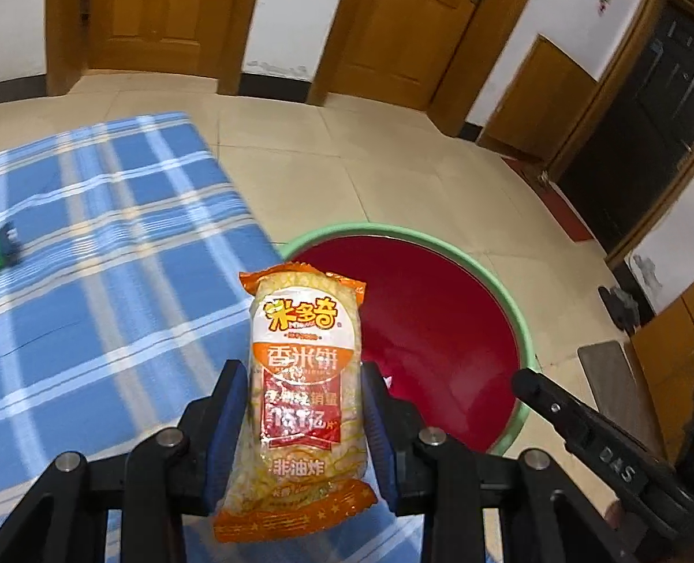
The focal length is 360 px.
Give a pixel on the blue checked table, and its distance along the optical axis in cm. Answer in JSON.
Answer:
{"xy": [22, 360], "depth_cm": 12.7}

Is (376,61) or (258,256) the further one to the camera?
(376,61)

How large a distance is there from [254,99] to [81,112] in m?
0.83

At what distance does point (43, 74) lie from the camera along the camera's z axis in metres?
0.98

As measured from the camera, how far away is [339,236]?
320mm

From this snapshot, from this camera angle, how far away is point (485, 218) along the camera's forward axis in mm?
1525

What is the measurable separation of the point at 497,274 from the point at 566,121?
5.548ft

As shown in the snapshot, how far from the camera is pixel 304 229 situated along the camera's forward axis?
107.2 cm

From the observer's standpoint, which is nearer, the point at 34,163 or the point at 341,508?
the point at 341,508

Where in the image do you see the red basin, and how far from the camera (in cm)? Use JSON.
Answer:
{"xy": [521, 337], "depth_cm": 28.9}

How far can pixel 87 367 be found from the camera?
143 mm

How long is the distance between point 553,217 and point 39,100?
2894 mm

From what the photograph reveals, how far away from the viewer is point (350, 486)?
10.1 cm

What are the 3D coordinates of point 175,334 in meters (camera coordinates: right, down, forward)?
(-0.092, 0.029, 0.175)

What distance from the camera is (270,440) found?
98mm

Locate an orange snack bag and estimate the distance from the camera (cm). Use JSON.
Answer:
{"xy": [302, 400], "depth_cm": 10.6}

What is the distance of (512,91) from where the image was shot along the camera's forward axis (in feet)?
5.94

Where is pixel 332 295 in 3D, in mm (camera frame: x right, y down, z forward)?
(-5, 5, 128)

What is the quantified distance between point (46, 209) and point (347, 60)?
1920 mm

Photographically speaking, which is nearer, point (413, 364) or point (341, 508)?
point (341, 508)
